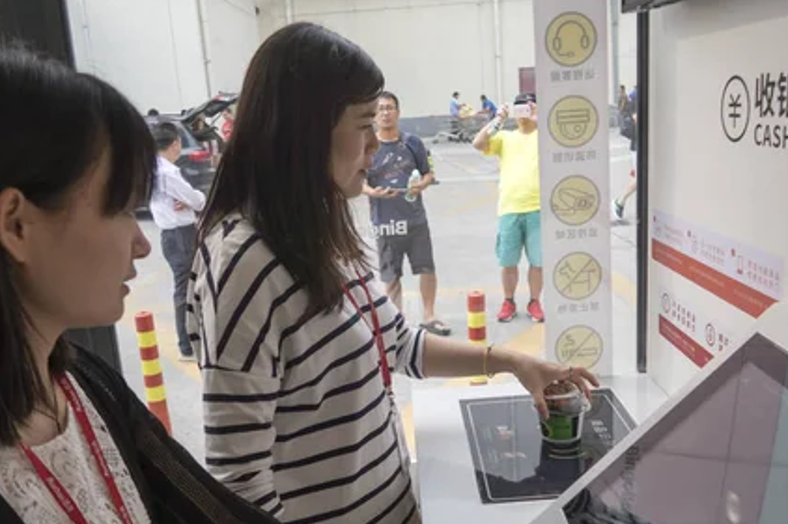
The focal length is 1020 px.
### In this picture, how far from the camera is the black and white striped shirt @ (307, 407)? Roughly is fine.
About 163 cm.

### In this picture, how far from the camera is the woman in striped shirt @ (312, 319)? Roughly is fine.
About 161 cm.

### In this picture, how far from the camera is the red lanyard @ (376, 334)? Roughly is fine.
About 173 cm.

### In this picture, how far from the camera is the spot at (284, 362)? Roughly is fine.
About 161 cm.

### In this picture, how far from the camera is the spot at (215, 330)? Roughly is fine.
About 158 cm.

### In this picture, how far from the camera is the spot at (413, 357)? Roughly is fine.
About 188 cm.

